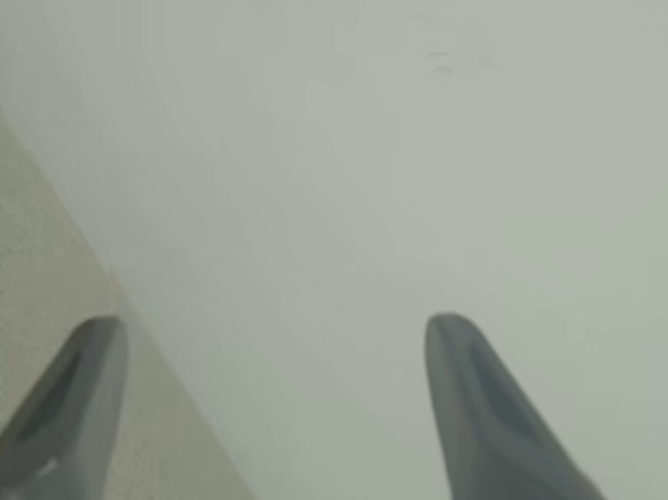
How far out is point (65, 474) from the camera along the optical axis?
7.6cm

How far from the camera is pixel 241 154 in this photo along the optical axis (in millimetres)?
608

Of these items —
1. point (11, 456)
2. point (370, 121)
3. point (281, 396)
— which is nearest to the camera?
point (11, 456)

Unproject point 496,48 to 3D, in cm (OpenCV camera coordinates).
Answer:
(12.4, -15.4, 58.6)

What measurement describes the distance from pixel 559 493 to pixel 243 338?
60.2 cm

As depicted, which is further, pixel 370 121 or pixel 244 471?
pixel 244 471

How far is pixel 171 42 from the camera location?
0.57 metres

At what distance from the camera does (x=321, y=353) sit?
2.205 feet

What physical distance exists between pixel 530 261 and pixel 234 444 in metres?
0.32

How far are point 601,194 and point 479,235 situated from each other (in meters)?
0.10

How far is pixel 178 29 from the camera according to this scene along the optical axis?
573mm

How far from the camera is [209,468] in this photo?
0.45 metres

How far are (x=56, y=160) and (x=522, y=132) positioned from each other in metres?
0.38

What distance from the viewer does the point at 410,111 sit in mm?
600

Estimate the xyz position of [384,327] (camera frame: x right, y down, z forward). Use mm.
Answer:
(45, 69, 665)

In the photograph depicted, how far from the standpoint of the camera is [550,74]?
1.954ft

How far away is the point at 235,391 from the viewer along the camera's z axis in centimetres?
68.3

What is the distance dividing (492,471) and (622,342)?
64.9 centimetres

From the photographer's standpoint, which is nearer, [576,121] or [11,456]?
[11,456]

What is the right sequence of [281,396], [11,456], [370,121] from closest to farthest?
[11,456]
[370,121]
[281,396]

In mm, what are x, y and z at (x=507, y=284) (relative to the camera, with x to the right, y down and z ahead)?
(150, 30, 656)

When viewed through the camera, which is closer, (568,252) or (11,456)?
(11,456)

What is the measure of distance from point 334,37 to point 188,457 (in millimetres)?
332
